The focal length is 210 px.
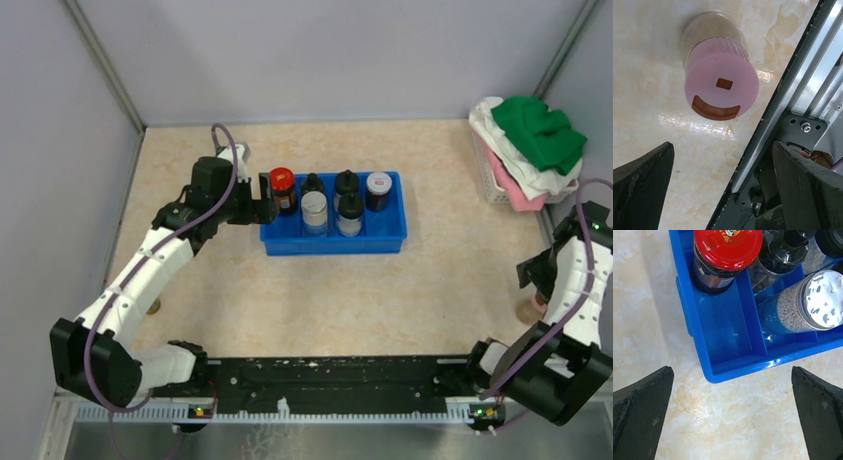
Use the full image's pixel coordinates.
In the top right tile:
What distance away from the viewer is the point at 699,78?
4.86 inches

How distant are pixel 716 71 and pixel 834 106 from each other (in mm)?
217

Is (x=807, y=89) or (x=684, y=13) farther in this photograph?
(x=807, y=89)

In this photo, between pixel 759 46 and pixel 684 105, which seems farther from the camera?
pixel 684 105

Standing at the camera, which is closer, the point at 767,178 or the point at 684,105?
the point at 684,105

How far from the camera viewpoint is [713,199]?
364 millimetres

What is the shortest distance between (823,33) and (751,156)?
18.9 cm

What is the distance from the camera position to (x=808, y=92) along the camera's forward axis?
26.5 centimetres

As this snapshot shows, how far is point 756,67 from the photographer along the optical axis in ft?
0.785

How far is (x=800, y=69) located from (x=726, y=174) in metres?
0.193

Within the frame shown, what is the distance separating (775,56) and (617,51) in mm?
169

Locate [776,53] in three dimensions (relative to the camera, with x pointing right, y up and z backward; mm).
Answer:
(54, 69, -233)

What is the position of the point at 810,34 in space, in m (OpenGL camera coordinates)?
(0.090, 0.089, -0.226)

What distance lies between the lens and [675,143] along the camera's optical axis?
28.5cm

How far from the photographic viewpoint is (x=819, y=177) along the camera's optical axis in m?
0.083

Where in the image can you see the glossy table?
(692,122)

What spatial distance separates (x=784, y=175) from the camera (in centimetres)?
11.9

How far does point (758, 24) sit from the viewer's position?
0.700ft
